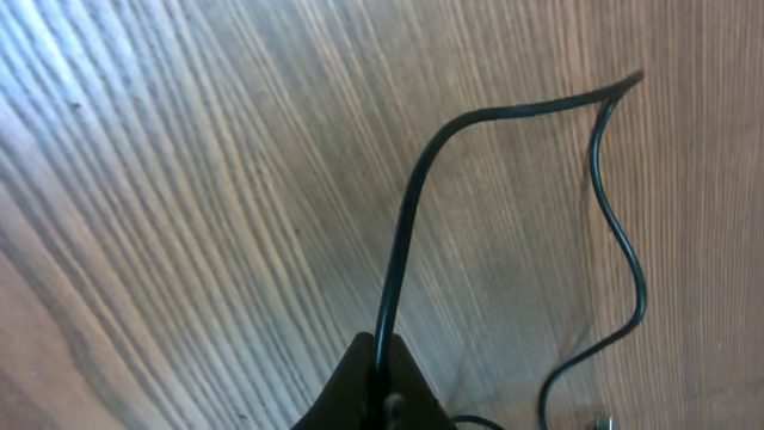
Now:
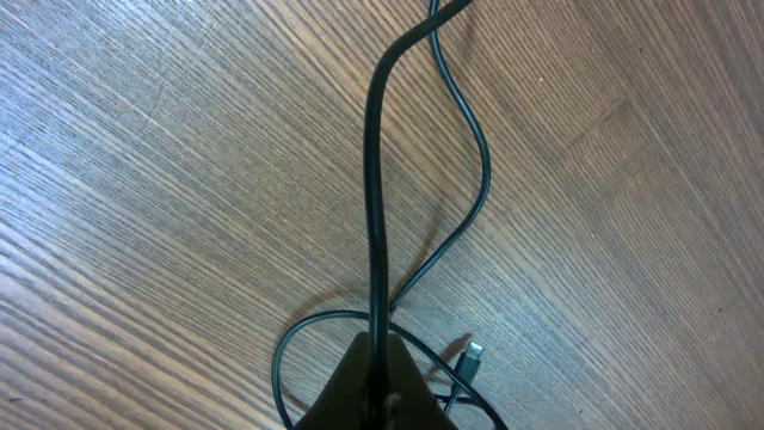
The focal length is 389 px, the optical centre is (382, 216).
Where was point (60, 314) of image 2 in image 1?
[315, 376]
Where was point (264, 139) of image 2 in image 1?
[526, 319]
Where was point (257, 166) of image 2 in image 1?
[509, 334]
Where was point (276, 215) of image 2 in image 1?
[498, 367]
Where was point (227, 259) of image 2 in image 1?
[446, 382]
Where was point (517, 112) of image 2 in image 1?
[690, 360]
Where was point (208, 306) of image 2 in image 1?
hidden
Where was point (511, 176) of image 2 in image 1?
[658, 397]
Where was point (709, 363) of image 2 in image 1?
out of view
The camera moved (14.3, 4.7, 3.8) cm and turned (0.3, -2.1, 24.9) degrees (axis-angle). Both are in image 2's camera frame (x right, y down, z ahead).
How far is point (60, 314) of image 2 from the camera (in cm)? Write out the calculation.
Same point in image 1: (315, 376)
Lens distortion: small
With the camera's turn undone = (315, 376) rotated by (-0.3, 2.1, -24.9) degrees = (403, 388)
Parallax in x = 403 − 60 = 343 px
Pixels from centre = 403 − 382 = 21 px
Depth = (focal length × move right − pixels from centre × move ahead) ÷ parallax = (389 × 14.3 − 21 × 3.8) ÷ 343 = (5562.7 − 79.8) ÷ 343 = 5482.9 ÷ 343 = 16.0 cm
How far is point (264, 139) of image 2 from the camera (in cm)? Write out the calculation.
Same point in image 1: (526, 319)
Lens distortion: small
With the camera's turn undone = (526, 319) rotated by (-0.3, 2.1, -24.9) degrees = (573, 248)
Parallax in x = 573 − 264 = 309 px
Pixels from centre = 573 − 382 = 191 px
Depth = (focal length × move right − pixels from centre × move ahead) ÷ parallax = (389 × 14.3 − 191 × 3.8) ÷ 309 = (5562.7 − 725.8) ÷ 309 = 4836.9 ÷ 309 = 15.7 cm
